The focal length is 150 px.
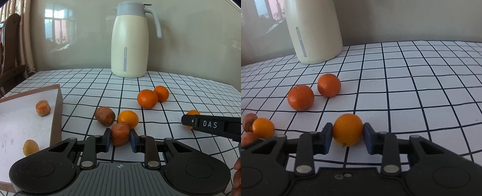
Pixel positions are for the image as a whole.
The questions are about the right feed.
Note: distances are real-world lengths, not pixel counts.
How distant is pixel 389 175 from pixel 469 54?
386 mm

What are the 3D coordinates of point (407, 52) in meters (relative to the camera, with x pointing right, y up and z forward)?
(0.114, 0.110, 0.337)

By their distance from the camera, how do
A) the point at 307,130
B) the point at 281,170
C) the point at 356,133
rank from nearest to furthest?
the point at 281,170 < the point at 356,133 < the point at 307,130

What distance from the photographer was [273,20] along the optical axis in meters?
0.407

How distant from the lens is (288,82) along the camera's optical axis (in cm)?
30.1

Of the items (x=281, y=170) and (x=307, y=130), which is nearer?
(x=281, y=170)

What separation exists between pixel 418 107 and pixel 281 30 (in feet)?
1.645

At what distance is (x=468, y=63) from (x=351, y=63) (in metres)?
0.273

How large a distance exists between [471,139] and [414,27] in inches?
14.71

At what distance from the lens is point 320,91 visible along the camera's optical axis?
0.742ft

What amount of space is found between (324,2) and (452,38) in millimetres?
407

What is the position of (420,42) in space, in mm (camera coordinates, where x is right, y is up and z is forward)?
(172, 156, 383)

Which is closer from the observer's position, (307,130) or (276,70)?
(307,130)

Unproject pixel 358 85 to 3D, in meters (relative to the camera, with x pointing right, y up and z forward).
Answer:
(-0.005, 0.022, 0.255)

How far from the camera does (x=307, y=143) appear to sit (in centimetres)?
7.8

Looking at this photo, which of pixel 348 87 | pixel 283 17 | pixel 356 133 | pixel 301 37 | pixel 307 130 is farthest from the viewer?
pixel 283 17

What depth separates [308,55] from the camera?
0.334 m

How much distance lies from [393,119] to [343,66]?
185mm

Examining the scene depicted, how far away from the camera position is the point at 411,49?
34.9 centimetres

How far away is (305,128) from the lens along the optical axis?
189 mm

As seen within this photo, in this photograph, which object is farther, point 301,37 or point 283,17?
point 283,17

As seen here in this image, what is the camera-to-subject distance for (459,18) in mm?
352

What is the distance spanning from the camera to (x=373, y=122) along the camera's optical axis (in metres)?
0.185
